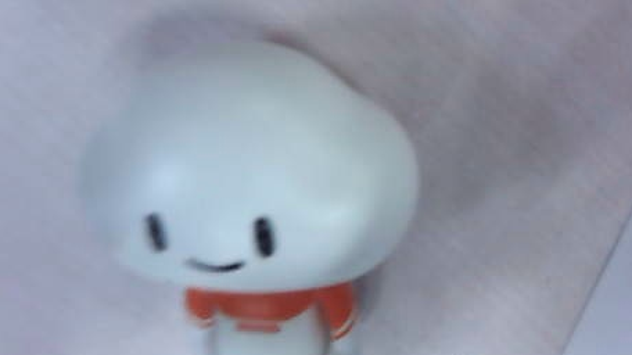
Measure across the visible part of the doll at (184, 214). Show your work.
Real span ≈ 4.9 cm
Edge pixels: (84, 179), (361, 277)
Span in pixels = √((361 − 84)² + (277 − 179)²) = 294 px
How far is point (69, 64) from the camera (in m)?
0.134
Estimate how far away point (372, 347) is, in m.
0.141
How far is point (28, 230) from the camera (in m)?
0.151
